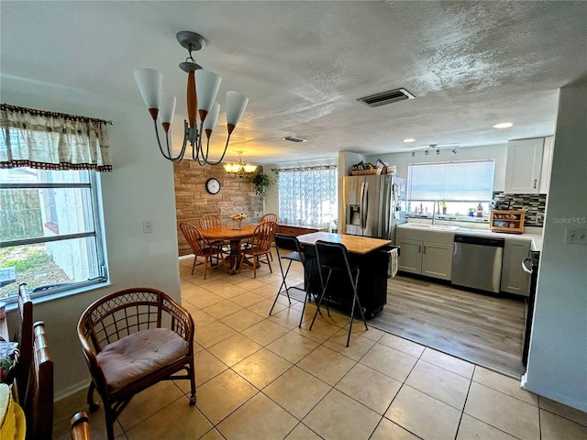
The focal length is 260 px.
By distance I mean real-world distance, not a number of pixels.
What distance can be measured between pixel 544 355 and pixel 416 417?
106cm

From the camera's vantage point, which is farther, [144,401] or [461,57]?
[144,401]

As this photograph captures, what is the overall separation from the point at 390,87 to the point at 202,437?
2496 millimetres

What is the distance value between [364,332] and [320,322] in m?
0.48

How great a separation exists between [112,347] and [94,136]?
148 centimetres

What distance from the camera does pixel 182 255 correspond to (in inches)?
223

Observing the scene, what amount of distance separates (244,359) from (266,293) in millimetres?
1464

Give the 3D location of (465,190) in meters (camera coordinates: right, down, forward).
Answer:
(2.76, -0.48, 4.19)

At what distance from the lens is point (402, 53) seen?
1.32 m

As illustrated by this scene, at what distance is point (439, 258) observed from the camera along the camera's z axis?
13.0 feet

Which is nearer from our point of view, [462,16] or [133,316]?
[462,16]

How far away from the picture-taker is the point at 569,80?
5.30 ft

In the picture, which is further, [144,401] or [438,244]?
[438,244]

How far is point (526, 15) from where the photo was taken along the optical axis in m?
1.03

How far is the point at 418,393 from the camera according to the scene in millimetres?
1855

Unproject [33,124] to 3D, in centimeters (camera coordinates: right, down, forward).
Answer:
(-165, -61, 165)

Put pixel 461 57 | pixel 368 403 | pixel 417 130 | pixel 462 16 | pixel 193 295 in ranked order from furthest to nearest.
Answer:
pixel 193 295, pixel 417 130, pixel 368 403, pixel 461 57, pixel 462 16

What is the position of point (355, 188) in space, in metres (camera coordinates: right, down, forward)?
(1.07, -0.55, 4.52)

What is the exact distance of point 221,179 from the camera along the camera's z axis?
614cm

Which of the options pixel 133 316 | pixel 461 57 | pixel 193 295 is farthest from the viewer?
pixel 193 295

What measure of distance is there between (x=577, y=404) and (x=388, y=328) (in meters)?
1.34

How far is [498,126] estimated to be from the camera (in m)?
2.83

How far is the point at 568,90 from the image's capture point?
66.8 inches
